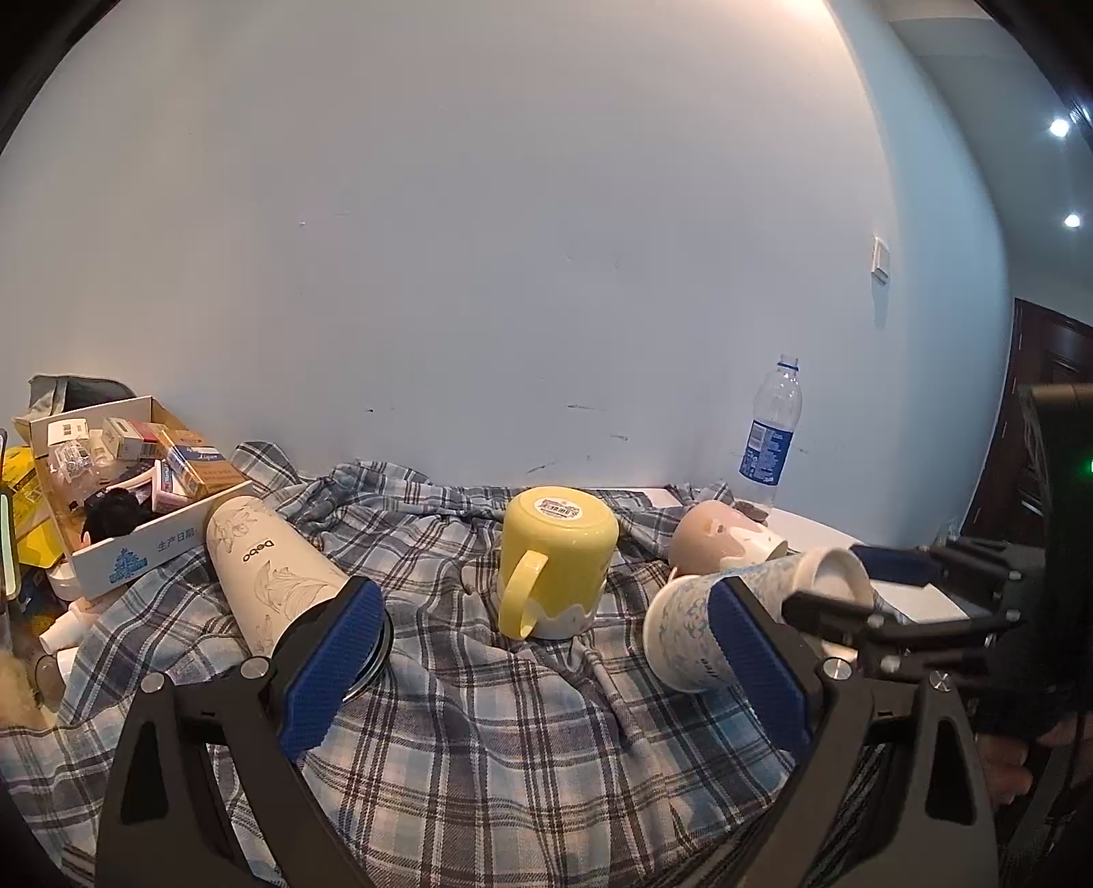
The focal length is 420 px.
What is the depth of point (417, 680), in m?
0.212
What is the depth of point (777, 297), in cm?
57.7
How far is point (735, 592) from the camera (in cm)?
10.1
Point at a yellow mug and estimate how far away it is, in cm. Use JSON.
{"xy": [559, 535], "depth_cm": 26.8}
